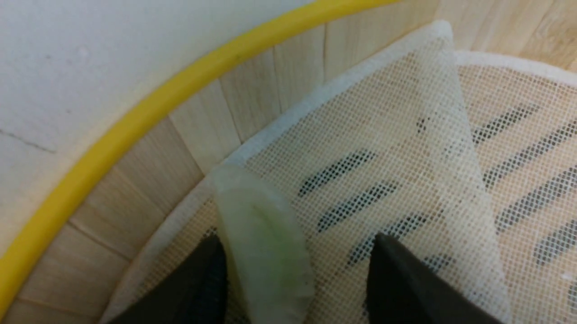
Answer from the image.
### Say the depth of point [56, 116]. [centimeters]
9.0 cm

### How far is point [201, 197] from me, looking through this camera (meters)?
0.133 m

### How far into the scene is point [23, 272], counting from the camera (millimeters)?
92 mm

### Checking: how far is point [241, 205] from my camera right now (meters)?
0.129 m

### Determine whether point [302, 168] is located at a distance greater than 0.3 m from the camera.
No

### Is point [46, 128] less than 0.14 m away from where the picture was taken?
Yes

